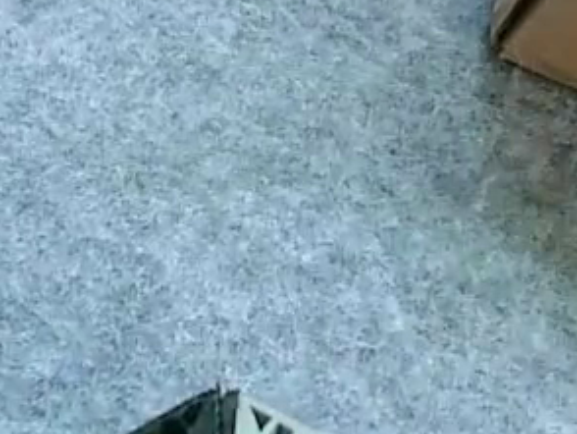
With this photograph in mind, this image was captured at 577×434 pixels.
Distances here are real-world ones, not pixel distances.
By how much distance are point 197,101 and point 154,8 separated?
21mm

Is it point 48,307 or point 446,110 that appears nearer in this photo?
point 48,307

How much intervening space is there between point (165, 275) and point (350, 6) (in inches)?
2.74

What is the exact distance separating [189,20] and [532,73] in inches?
2.84

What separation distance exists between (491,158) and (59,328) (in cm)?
9.1

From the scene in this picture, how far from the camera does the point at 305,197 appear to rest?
0.17 m

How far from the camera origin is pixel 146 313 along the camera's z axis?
15.5 cm

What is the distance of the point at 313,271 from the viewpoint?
16.4cm

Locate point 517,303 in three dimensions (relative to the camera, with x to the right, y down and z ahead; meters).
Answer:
(0.044, 0.017, 0.170)

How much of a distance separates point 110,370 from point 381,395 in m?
0.05

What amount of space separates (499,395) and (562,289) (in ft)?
0.08

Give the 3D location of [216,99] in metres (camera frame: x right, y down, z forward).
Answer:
(-0.014, -0.023, 0.172)

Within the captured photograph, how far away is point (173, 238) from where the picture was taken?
16.1 centimetres

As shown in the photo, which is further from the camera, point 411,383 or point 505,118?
point 505,118

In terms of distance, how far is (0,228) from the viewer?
154 mm

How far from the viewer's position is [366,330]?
6.38 inches

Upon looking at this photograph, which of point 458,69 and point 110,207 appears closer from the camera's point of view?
point 110,207

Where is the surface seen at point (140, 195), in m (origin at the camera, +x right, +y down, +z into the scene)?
(-0.027, -0.004, 0.162)

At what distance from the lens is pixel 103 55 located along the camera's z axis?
0.17 meters

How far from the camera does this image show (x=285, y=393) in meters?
0.15

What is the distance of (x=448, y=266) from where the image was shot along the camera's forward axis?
0.556ft
